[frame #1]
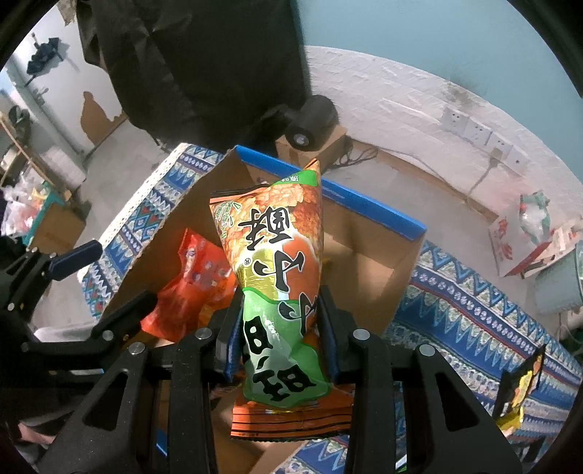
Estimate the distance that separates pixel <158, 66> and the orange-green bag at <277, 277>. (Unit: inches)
roughly 21.5 inches

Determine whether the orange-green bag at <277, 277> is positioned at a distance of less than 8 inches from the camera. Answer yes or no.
yes

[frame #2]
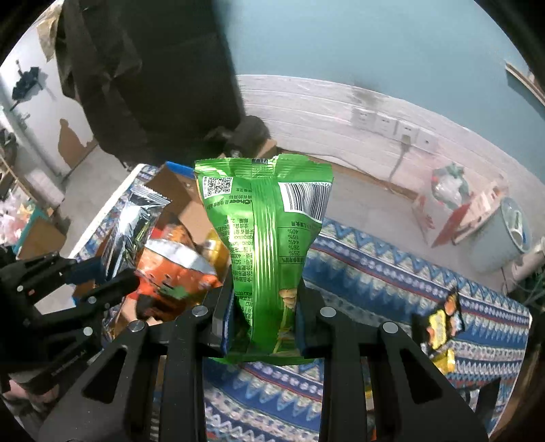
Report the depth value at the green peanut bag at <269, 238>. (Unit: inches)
roughly 3.5 inches

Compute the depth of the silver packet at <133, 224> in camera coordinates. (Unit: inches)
roughly 5.5 inches

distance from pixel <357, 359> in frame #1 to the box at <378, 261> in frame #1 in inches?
roughly 8.5 inches

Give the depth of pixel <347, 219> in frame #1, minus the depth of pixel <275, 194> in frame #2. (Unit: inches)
5.1 inches

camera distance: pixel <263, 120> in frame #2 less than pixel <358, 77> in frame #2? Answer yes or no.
no

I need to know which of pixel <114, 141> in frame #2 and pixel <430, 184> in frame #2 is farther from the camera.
pixel <114, 141> in frame #2

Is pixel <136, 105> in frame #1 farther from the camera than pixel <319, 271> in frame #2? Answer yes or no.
yes

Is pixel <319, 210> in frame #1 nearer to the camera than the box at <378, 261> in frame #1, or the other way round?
pixel <319, 210> in frame #1

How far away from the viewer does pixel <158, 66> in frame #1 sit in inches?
roughly 13.4 inches

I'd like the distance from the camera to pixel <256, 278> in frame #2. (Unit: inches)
roughly 3.4 inches

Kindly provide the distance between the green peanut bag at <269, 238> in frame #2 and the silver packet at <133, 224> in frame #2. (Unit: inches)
roughly 4.6 inches

